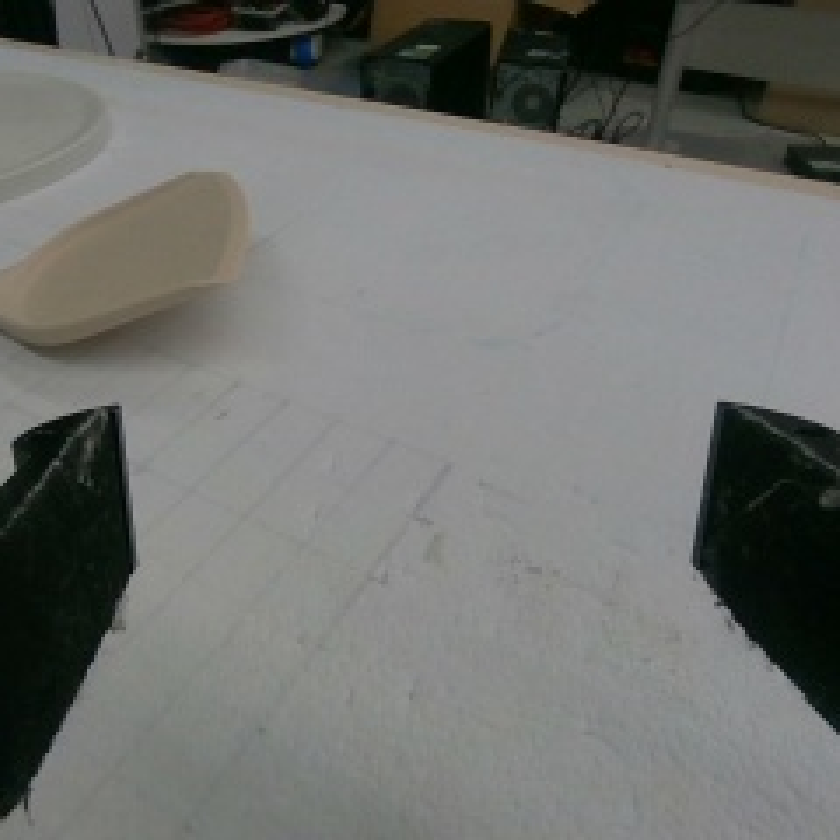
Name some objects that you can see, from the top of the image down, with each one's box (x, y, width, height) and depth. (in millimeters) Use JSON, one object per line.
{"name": "black computer tower", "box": [360, 18, 130, 101], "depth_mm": 1632}
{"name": "black computer tower", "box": [490, 32, 80, 98], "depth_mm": 1616}

